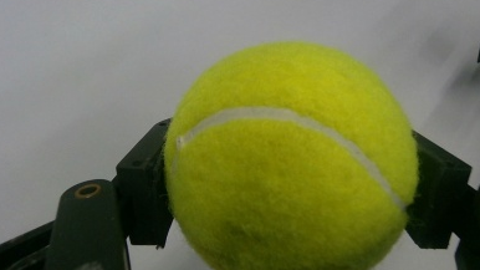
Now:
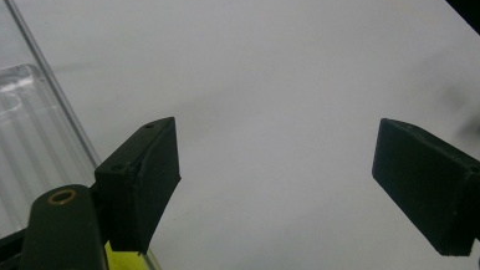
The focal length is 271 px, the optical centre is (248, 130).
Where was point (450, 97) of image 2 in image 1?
[433, 47]
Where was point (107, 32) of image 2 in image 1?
out of view
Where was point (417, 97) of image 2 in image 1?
[389, 58]
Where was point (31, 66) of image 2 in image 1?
out of view
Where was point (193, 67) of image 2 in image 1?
[89, 101]
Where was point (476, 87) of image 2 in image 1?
[465, 25]
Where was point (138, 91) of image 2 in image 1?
[20, 151]
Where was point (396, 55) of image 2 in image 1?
[356, 11]
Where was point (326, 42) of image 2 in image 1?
[263, 20]
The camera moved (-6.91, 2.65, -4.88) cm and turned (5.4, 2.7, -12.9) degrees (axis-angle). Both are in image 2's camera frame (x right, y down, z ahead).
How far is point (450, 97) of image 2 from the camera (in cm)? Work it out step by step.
Match in image 1: (433, 47)
Lens distortion: small
With the camera's turn undone = (433, 47) rotated by (-5.4, -2.7, 12.9) degrees = (422, 116)
Parallax in x = 422 - 450 = -28 px
Pixels from centre = 422 - 248 = 174 px
Depth = (focal length * move right - pixels from centre * move ahead) / parallax = (271 * (-6.91) - 174 * (-4.88)) / (-28) = (-1872.61 - (-849.12)) / (-28) = -1023.49 / (-28) = 36.6 cm
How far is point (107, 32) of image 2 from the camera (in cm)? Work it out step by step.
Match in image 1: out of view, so can't triangulate
Depth by eye ~ 22.6 cm
